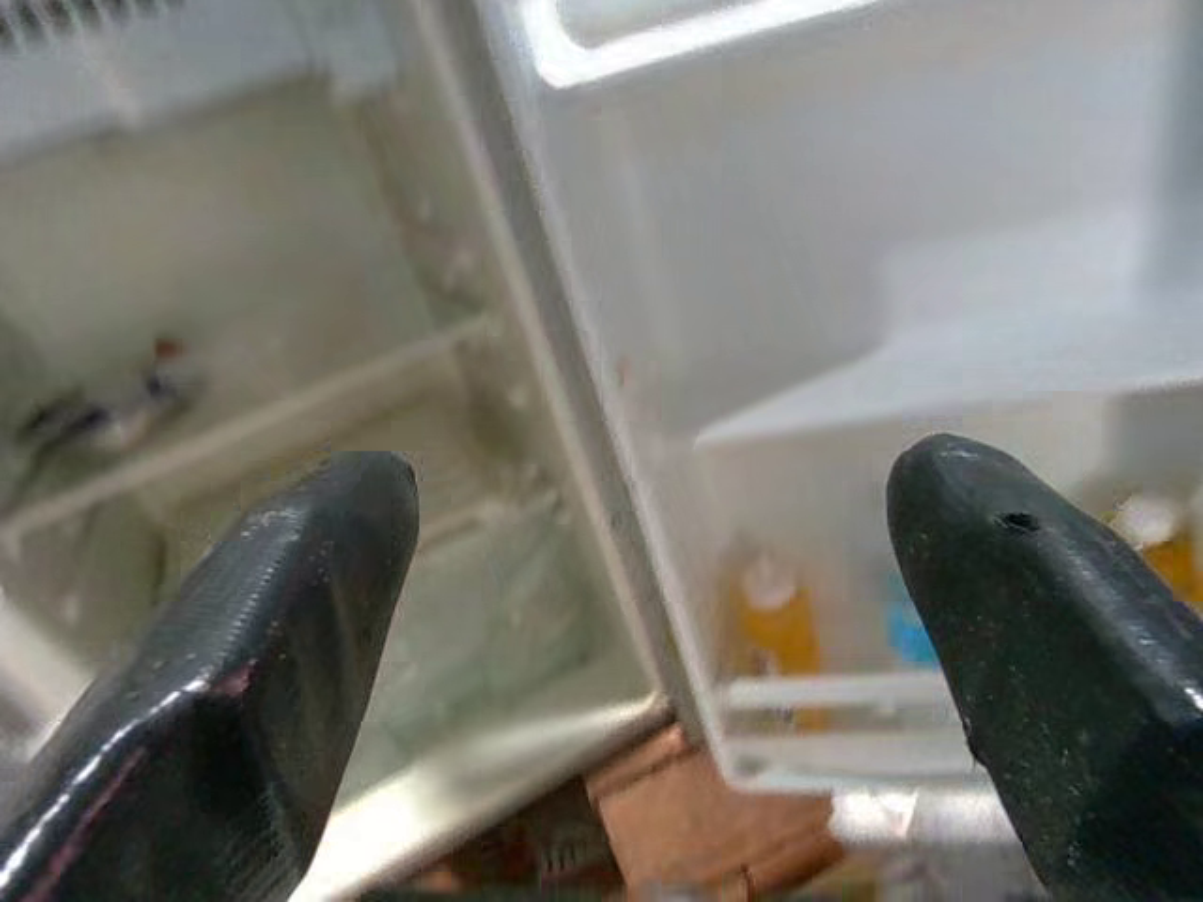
> What does the white cap @ <765, 583> measure across? Reply in plain English.
The breadth of the white cap @ <765, 583> is about 0.036 meters.
> Estimate how far from the lens the white cap @ <765, 583> is. Reply in plain English.
The distance between the lens and the white cap @ <765, 583> is 0.534 meters.
